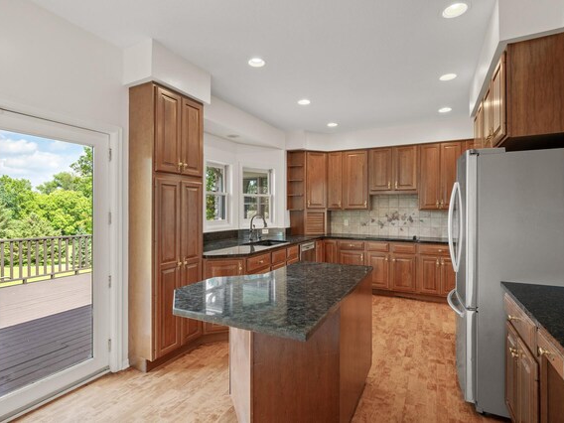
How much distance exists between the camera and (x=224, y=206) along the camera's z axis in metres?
4.87

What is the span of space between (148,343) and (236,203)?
8.61 feet

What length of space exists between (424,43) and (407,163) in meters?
2.71

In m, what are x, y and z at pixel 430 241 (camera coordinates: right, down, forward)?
(2.20, 0.45, 4.84)

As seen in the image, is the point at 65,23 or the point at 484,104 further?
the point at 484,104

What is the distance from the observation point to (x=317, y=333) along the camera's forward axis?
160 cm

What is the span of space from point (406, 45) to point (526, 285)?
6.51ft

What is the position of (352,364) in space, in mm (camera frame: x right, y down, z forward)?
(422, 926, 1965)

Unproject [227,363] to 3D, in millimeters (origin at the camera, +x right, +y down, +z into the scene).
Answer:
(-478, 1343, 2852)

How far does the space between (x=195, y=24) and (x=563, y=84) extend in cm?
241

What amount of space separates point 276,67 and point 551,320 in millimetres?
2740

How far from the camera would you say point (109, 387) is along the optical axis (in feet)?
7.99

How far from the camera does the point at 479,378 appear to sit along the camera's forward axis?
6.99ft

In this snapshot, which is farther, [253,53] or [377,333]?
[377,333]

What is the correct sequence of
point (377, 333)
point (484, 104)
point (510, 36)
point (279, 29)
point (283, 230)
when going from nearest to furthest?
point (510, 36), point (279, 29), point (484, 104), point (377, 333), point (283, 230)

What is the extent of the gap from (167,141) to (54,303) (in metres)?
1.50

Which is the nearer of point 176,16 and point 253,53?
point 176,16

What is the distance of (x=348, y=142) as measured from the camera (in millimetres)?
5565

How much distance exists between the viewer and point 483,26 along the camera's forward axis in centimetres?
238

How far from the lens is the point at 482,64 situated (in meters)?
2.68

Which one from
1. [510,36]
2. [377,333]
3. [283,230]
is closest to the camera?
[510,36]

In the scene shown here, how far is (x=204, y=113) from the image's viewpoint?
3536mm

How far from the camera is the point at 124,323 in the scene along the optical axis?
2.74 m
